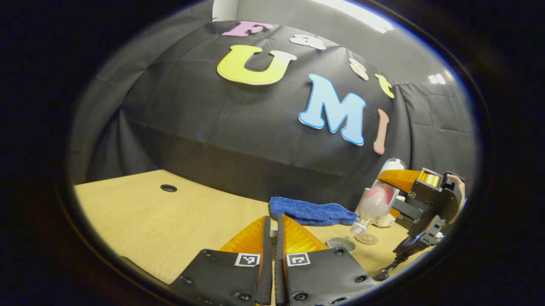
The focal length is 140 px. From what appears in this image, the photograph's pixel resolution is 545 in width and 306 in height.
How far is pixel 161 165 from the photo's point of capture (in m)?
0.449

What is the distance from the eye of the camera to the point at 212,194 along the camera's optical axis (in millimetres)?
445

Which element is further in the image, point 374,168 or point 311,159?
point 374,168

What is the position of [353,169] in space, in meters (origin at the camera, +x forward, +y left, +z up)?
(0.599, -0.408, -0.072)

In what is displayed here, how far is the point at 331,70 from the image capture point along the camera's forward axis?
577 millimetres

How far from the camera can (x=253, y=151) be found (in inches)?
20.10

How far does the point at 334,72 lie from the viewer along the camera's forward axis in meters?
0.582

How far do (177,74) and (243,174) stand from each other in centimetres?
61.8

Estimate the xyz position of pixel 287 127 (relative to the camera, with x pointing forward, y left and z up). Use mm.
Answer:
(532, -59, 135)

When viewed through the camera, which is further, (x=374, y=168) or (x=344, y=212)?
(x=374, y=168)

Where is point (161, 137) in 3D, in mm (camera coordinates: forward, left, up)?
(424, 462, 90)

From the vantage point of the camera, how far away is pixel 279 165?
531mm

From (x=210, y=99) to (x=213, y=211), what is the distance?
1.498 ft

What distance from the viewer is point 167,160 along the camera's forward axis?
450mm

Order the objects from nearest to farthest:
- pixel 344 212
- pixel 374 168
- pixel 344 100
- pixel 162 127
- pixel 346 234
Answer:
pixel 346 234
pixel 162 127
pixel 344 212
pixel 344 100
pixel 374 168

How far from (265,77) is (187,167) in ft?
1.750

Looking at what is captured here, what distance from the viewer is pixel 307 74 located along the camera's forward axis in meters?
0.549

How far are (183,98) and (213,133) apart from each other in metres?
0.228

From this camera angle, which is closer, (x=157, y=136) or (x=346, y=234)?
(x=346, y=234)

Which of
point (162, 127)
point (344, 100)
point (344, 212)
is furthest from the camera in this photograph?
point (344, 100)

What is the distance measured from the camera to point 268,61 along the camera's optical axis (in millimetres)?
506

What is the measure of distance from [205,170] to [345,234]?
0.576 metres

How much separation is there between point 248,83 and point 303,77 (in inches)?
10.86
